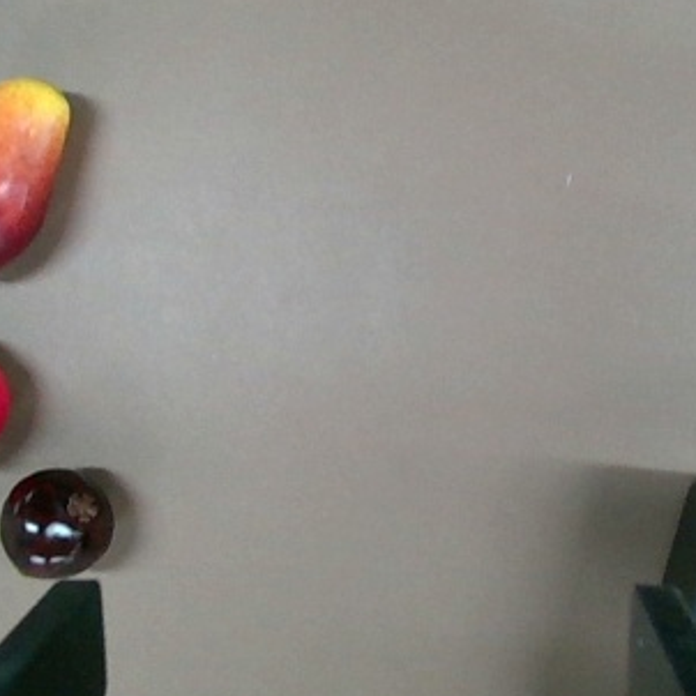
Tell me the width of the dark plum at x=51, y=522 in the real world. Report lengths in cm.

5.8

For this image, determine the depth of the dark plum at x=51, y=522. Report lengths in cm.

48.2

